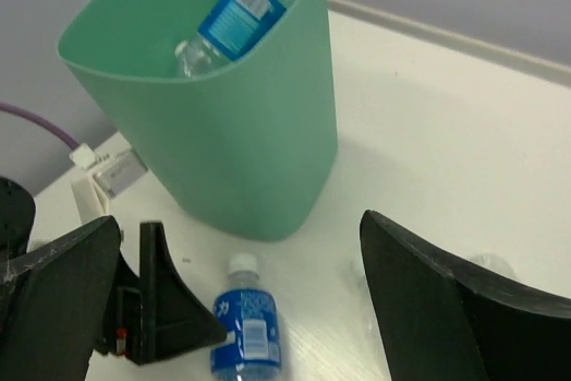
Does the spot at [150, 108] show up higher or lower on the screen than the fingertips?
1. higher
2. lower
1. higher
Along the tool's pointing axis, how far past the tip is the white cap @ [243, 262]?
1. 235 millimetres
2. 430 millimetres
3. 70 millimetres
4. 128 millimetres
4. 128 millimetres
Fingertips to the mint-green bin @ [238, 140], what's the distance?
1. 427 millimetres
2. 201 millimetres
2. 201 millimetres
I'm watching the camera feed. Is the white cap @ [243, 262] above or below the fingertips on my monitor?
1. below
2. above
1. below
